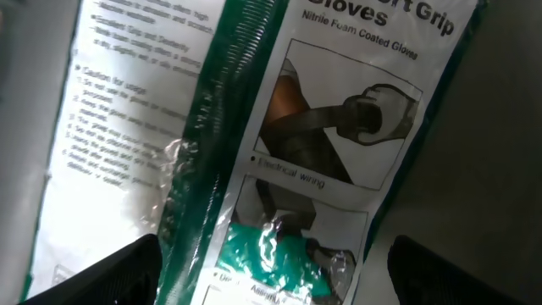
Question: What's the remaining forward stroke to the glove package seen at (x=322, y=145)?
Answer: About 1.3 cm

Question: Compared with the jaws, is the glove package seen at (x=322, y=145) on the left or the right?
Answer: Right

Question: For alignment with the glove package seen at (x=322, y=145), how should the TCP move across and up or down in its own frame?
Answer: 1.7 cm right; 3.4 cm up

